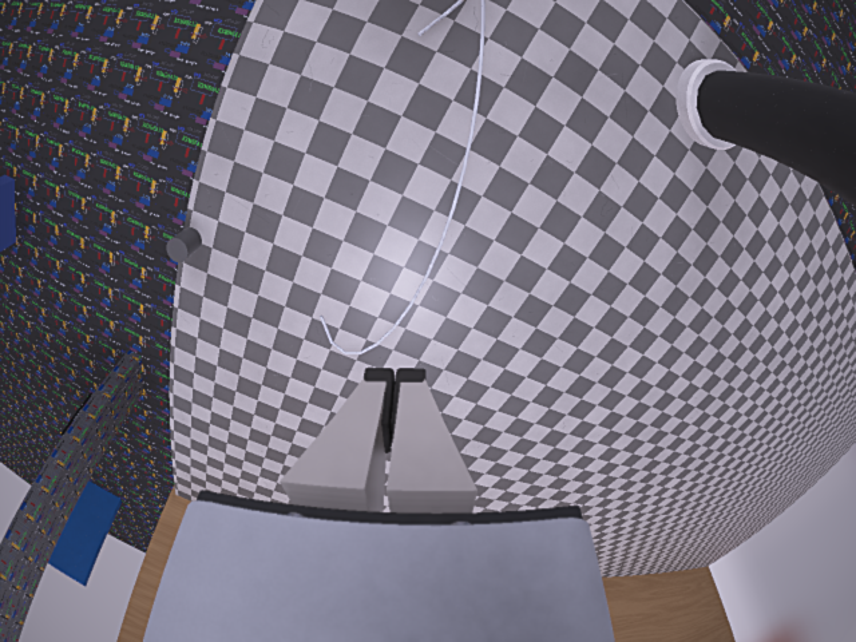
camera to the cap distance pls
Answer in centimeters. Answer in a sentence.
Answer: Its depth is about 30.0 centimeters.
How much more must the gripper move forward for its fingers to be level with the spot at pixel (660, 203), in centimeters? Tell me briefly.
Answer: The spot at pixel (660, 203): 23.8 centimeters.
From where this photo was taken, how far away is the spot at pixel (495, 395), in centimeters? Answer in a sentence.
Answer: It's roughly 44.4 centimeters from the lens.
Say whether the spot at pixel (561, 122) is less than 20 centimeters from the pincer tips.
Answer: no
Which direction and how far sideways to align the fingertips with the cap, in centimeters? Tell me briefly.
Answer: Close to 21.8 centimeters to the left.
Should you shift left or right to be lined up with the spot at pixel (660, 203)? Tell me briefly.
Answer: Right!
